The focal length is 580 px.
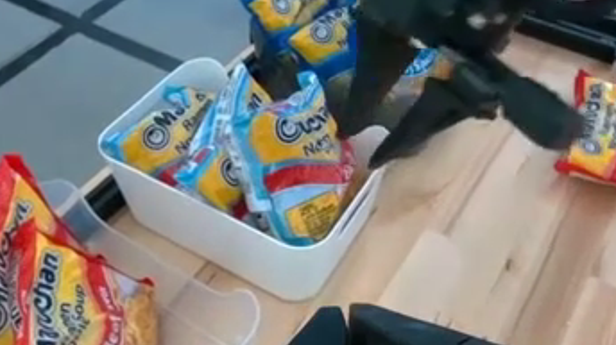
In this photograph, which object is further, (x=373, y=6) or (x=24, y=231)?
(x=24, y=231)

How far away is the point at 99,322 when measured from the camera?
340 mm

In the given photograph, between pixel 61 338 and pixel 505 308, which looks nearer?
pixel 61 338

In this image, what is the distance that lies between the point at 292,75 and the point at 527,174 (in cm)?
23.7

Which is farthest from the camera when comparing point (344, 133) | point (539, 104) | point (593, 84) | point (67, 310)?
point (593, 84)

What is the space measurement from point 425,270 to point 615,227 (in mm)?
178

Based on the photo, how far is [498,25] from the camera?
0.32 m

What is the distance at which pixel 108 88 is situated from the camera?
1853mm

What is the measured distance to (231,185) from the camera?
400 millimetres

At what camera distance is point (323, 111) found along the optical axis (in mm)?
424

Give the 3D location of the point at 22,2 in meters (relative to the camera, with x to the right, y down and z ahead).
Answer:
(-1.065, -0.630, 2.188)

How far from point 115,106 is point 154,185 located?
1.48m

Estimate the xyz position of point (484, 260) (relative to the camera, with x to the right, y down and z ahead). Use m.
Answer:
(0.144, 0.073, 0.475)

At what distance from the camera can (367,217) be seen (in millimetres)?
494

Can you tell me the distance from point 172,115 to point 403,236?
8.40 inches

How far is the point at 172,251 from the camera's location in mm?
469

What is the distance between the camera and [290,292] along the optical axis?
0.43 m

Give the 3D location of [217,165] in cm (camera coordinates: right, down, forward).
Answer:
(-6.2, -0.4, 39.7)

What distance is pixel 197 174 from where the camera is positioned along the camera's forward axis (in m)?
0.40

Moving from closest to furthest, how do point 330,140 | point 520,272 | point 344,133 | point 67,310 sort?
point 67,310 < point 344,133 < point 330,140 < point 520,272

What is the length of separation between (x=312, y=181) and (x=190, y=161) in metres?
0.09

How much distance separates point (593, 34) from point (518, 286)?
36.6cm

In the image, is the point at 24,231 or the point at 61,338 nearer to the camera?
the point at 61,338
